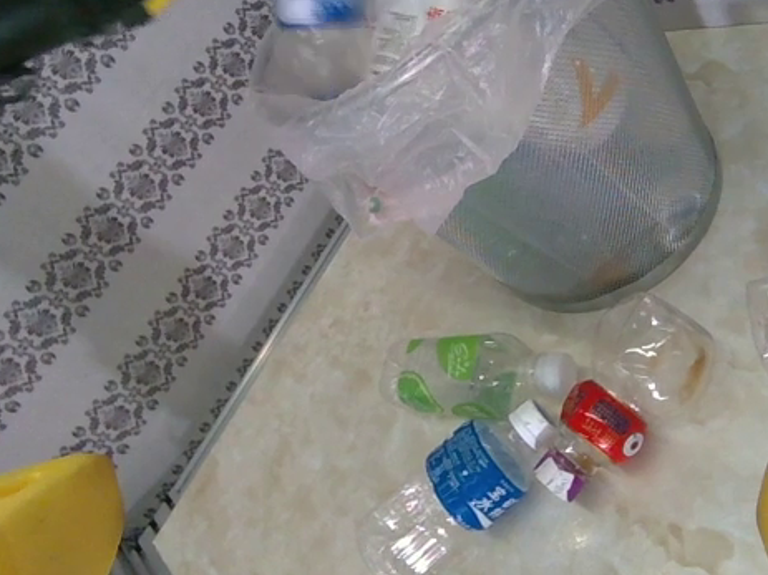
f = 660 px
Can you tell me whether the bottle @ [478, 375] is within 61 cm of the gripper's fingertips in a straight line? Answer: Yep.
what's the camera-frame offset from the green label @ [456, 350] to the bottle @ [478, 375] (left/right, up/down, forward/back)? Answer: Right by 1.6 cm, down by 1.6 cm, back by 1.8 cm.
